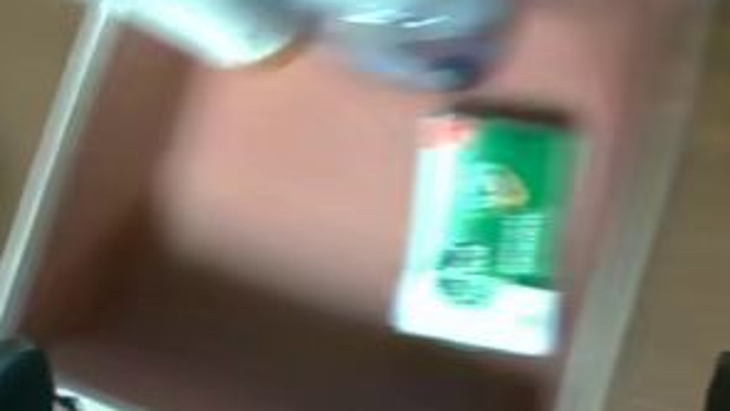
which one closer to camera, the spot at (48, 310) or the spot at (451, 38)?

the spot at (451, 38)

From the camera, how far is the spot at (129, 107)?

about 31.2 centimeters

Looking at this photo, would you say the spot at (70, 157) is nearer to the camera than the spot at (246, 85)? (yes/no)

yes

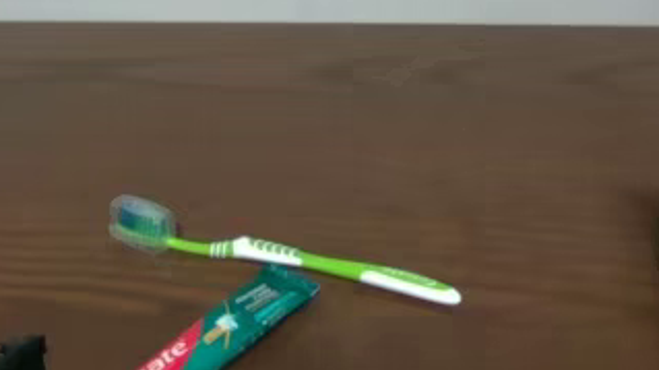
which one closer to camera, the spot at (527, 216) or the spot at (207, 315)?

the spot at (207, 315)

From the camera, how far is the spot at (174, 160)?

about 44.1 centimeters

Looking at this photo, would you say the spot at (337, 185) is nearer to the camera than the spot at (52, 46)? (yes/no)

yes

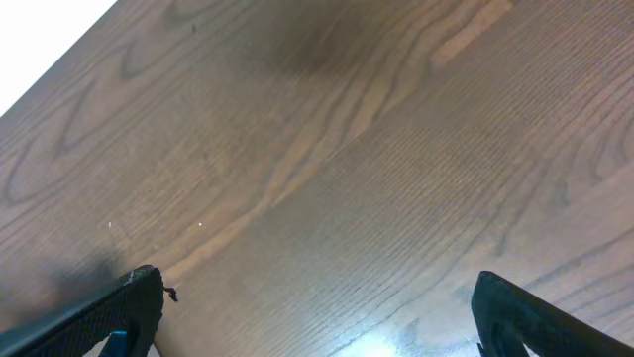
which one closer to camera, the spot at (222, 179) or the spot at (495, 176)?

the spot at (495, 176)

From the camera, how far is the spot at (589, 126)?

about 29.8 centimeters

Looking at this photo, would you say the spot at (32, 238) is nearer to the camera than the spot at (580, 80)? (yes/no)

no

